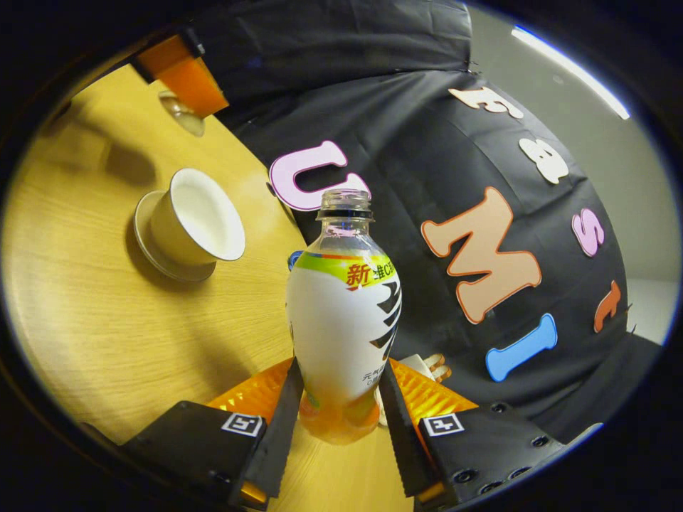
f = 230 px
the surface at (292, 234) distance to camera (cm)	61.4
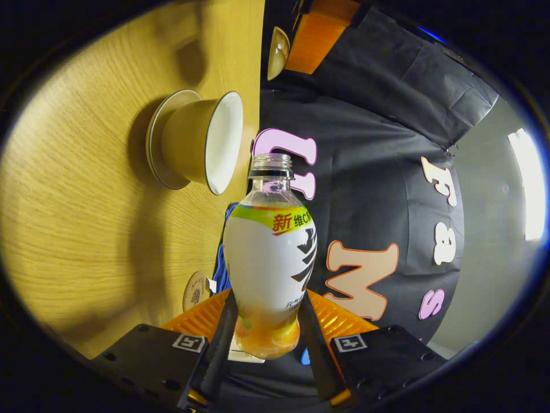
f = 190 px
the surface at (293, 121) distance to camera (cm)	70.2
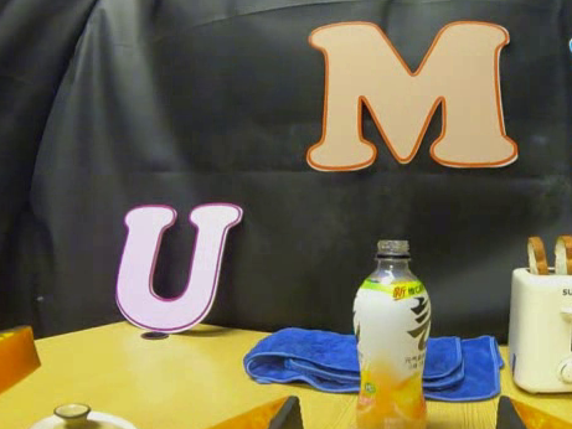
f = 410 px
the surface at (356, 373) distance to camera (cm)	43.9
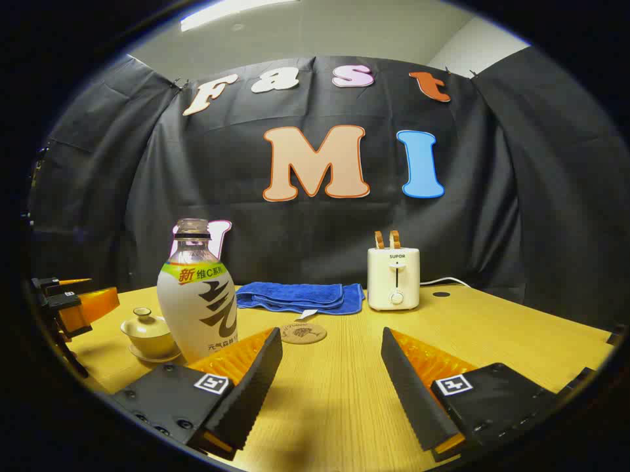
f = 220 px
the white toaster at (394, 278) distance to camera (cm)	40.0
